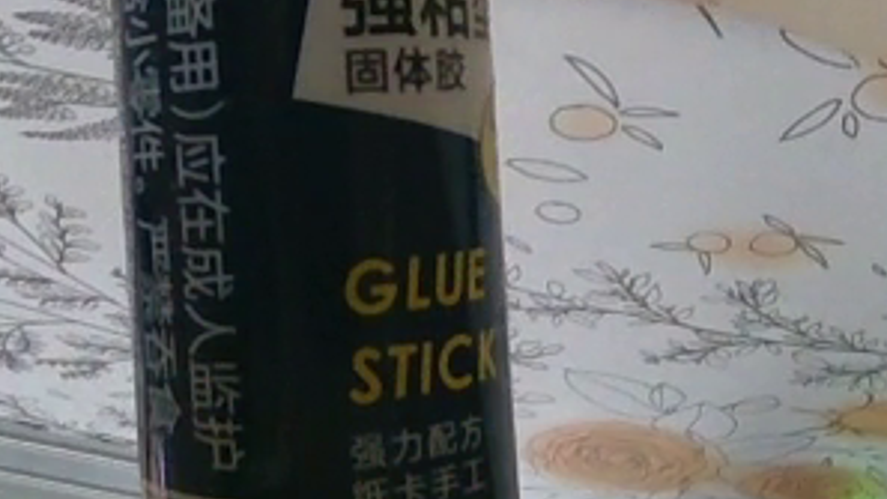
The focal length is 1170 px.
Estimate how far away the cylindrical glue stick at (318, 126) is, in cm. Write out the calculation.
Real size: about 2.3 cm
Edges: (126, 138), (490, 116)
Apparent size = sqrt((490 - 126)^2 + (138 - 116)^2) = 365 px
Depth = focal length * real size / apparent size = 1170 * 2.3 / 365 = 7.4 cm
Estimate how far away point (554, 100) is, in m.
0.15
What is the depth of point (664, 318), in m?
0.19
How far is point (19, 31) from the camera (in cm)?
15.5
